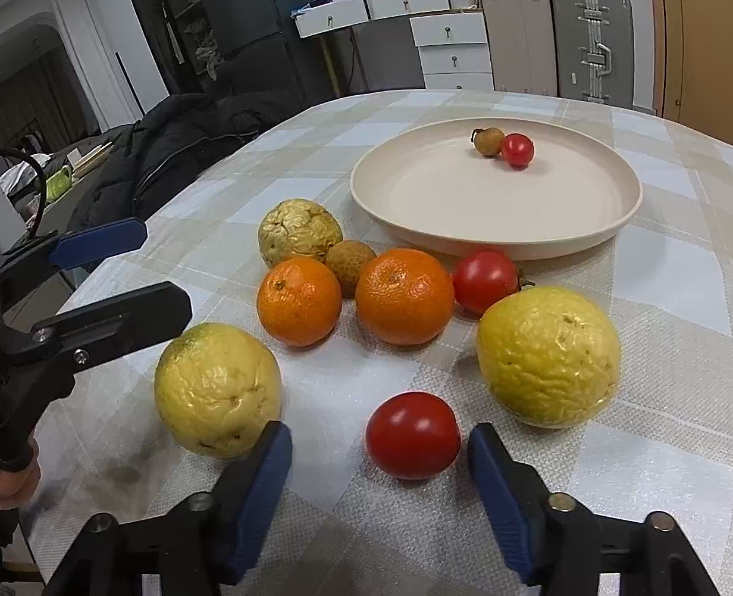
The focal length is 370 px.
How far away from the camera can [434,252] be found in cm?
21.4

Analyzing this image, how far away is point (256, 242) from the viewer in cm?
27.5

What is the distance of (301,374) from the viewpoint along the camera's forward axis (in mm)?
174

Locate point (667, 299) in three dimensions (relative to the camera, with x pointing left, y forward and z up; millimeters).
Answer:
(-167, 153, 5)

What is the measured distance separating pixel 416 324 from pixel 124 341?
0.113 metres

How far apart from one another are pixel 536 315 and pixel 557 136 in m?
0.258

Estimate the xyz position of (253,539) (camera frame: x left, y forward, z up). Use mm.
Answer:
(28, 70, -56)

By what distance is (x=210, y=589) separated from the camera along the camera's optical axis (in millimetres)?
45

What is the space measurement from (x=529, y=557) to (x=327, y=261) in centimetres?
16.6

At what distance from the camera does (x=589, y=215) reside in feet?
0.695

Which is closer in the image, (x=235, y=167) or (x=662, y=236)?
(x=662, y=236)

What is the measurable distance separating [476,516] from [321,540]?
2.33 inches

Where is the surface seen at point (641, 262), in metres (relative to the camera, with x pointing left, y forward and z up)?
(-0.167, 0.177, 0.027)

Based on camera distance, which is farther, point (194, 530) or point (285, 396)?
point (285, 396)

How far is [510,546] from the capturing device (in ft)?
0.216

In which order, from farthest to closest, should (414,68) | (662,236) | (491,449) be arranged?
1. (414,68)
2. (662,236)
3. (491,449)

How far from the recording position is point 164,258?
1.005 ft

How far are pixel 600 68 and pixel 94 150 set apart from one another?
2.399 metres

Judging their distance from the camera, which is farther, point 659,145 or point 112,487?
point 659,145

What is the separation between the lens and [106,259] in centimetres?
36.6

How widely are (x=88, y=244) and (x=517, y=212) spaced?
262 millimetres

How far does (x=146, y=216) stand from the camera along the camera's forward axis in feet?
2.199

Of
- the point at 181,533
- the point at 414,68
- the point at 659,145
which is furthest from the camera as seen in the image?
the point at 414,68
